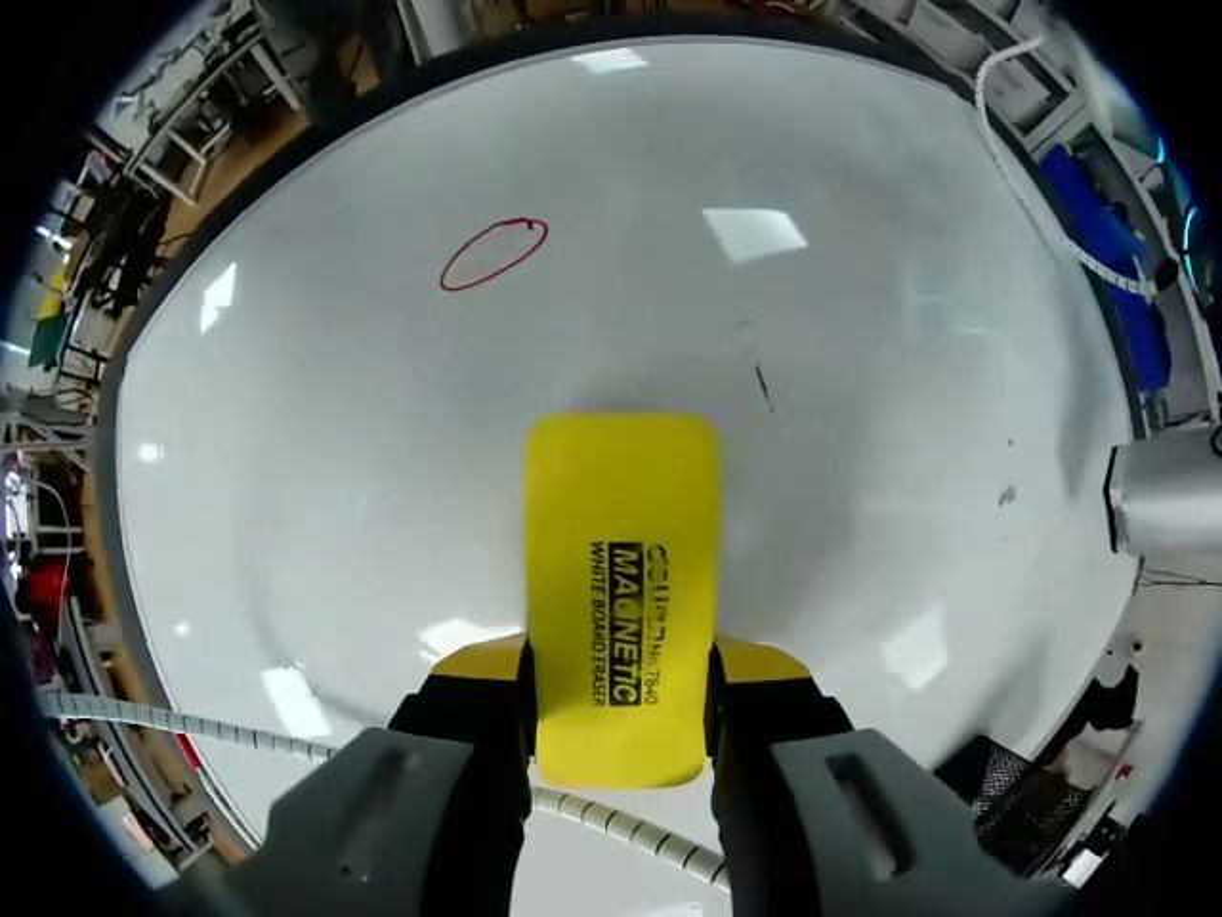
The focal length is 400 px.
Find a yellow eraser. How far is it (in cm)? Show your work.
Location: (621, 486)
Opposite edges: (527, 600), (715, 600)
Span in the image = 715 - 527 = 188 px
True span ≈ 4.5 cm
Depth = focal length * true span / span in the image = 400 * 4.5 / 188 = 9.6 cm
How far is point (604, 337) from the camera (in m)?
0.129
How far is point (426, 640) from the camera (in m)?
0.121
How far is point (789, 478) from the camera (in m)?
0.126
